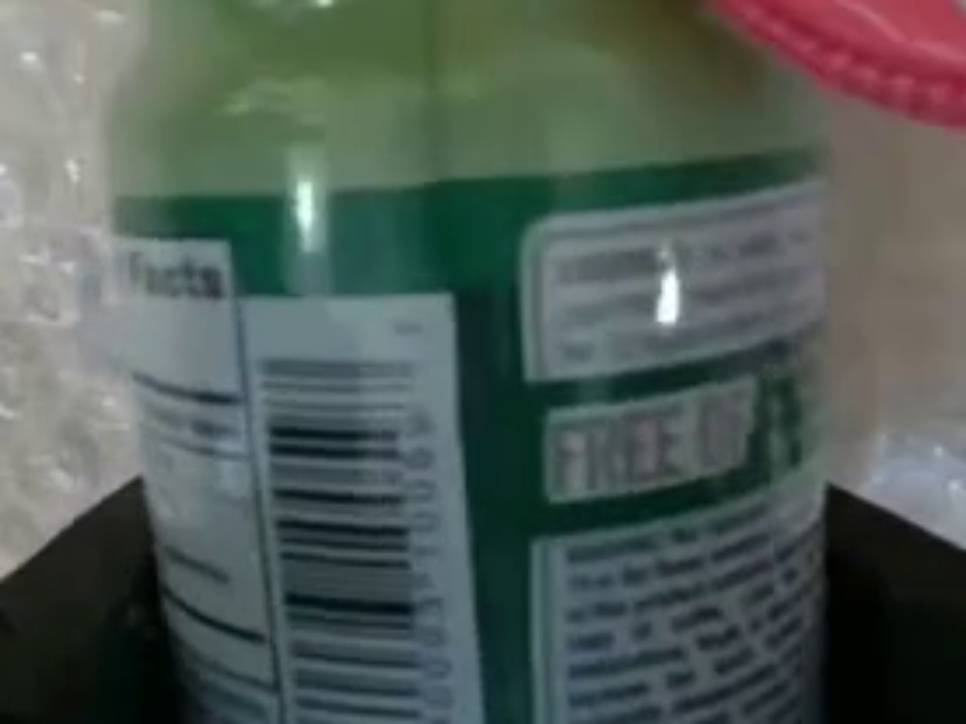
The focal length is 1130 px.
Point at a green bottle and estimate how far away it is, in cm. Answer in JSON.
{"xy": [467, 407], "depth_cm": 6.2}
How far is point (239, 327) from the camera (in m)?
0.065
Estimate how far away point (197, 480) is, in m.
0.069
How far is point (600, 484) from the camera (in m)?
0.063
